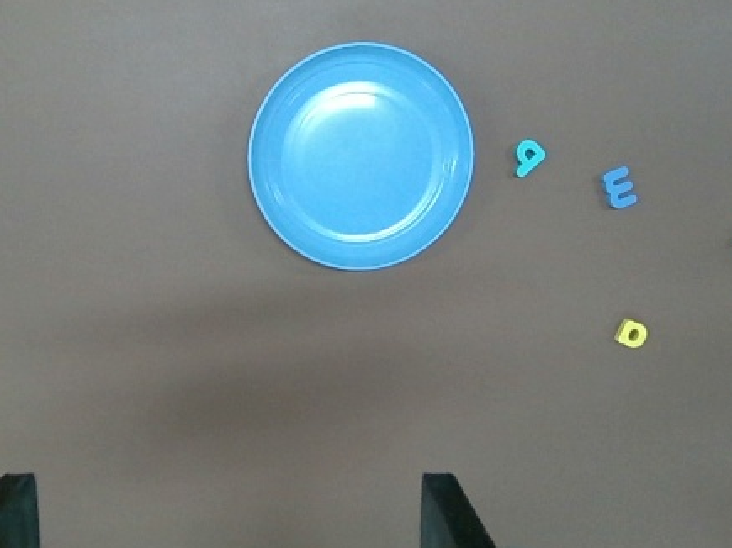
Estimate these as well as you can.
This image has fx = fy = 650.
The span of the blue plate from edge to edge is 19.5 centimetres.
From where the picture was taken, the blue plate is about 58.1 centimetres away.
